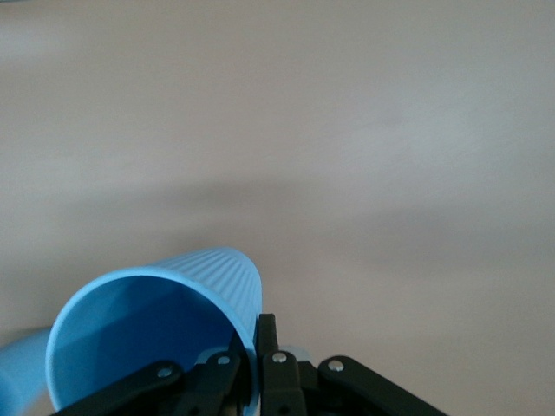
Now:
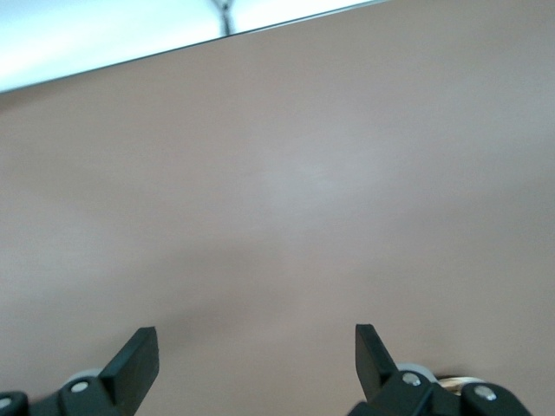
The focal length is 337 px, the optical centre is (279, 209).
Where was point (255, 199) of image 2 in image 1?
[382, 161]
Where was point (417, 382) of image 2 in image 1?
on the gripper
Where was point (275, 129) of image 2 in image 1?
[435, 67]
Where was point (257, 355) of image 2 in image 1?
[334, 353]
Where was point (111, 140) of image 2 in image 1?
[211, 43]
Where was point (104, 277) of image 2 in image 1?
[173, 217]
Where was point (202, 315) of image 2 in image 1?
[279, 289]
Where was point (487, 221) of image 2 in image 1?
out of view
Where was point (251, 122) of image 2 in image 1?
[403, 50]
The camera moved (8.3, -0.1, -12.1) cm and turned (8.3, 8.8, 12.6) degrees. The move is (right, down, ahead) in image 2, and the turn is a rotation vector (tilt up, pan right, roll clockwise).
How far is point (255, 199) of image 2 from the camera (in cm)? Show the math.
In image 1: (382, 161)
Lens distortion: small
With the camera's turn undone = (382, 161) rotated by (-8.3, -8.8, -12.6) degrees = (320, 196)
Disparity in x = 320 − 255 = 65 px
Pixels from centre = 320 − 279 = 41 px
Depth = (focal length × move right − pixels from centre × move ahead) / disparity = (337 × 8.3 − 41 × (-12.1)) / 65 = (2797.1 − (-496.1)) / 65 = 3293.2 / 65 = 50.7 cm
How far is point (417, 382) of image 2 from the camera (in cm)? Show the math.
In image 1: it moves with the camera, so can't triangulate
Estimated depth ≈ 10.2 cm
